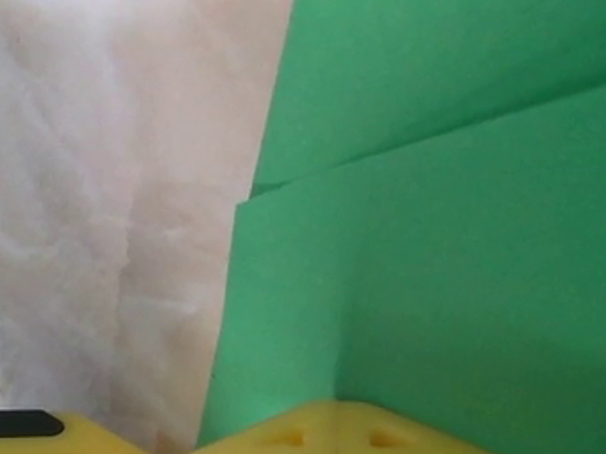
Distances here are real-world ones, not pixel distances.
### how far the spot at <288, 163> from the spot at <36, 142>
2.4 inches

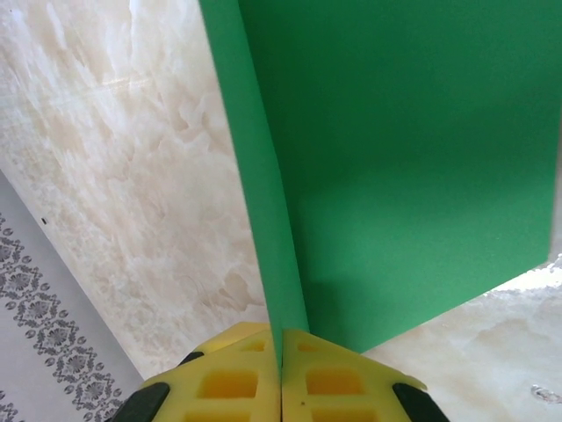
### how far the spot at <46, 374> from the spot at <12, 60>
20.2 inches

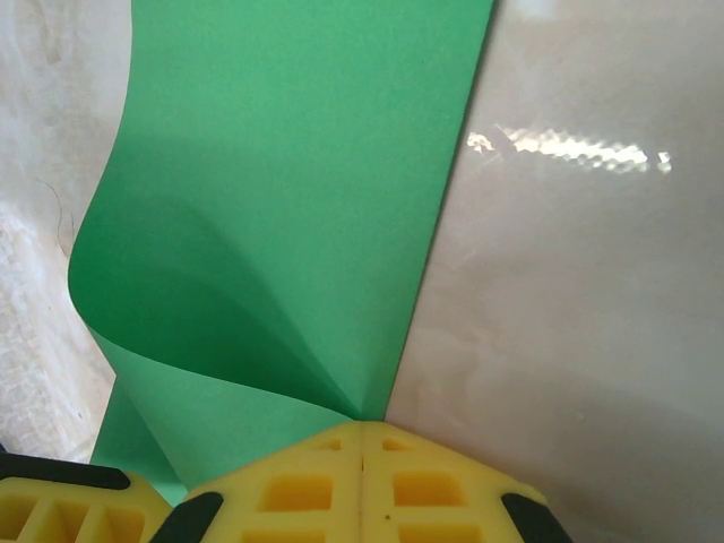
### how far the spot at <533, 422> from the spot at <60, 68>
6.6 inches

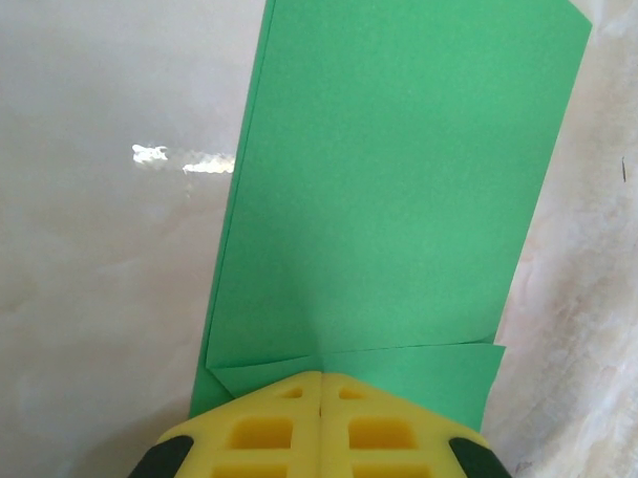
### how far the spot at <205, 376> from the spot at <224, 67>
2.1 inches

